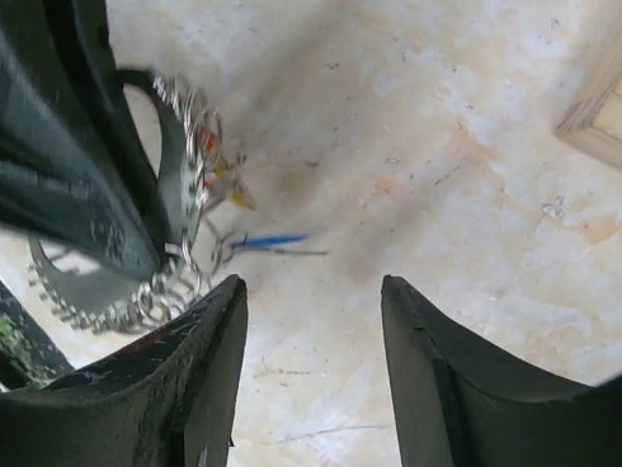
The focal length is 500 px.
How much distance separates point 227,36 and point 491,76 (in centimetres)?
14.3

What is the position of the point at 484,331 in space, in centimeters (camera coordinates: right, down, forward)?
(9.3, 5.2, 26.3)

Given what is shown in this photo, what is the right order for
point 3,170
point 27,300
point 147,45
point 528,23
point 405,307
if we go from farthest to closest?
point 27,300, point 147,45, point 528,23, point 3,170, point 405,307

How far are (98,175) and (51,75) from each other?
3.1 centimetres

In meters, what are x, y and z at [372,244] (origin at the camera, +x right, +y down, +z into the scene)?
(0.033, 0.006, 0.268)

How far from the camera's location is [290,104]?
0.268 m

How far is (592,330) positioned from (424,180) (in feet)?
0.385

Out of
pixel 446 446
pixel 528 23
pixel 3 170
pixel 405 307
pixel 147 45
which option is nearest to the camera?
pixel 446 446

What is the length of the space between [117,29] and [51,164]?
158 millimetres

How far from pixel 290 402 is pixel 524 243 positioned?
0.509ft

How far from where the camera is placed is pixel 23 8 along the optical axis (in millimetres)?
133

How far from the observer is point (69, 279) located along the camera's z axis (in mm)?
221

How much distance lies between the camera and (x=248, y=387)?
0.285 meters

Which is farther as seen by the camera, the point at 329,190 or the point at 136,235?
the point at 329,190

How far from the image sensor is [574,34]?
24.3cm

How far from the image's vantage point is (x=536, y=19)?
0.805 feet

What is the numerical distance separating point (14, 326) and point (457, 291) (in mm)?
273

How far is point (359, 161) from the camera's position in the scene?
10.44 inches

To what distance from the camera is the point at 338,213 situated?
0.269m

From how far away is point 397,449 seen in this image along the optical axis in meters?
0.275

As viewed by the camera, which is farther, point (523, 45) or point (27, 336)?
point (27, 336)

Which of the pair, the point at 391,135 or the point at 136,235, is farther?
the point at 391,135

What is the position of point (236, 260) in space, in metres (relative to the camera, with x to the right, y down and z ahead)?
(-0.041, 0.015, 0.280)
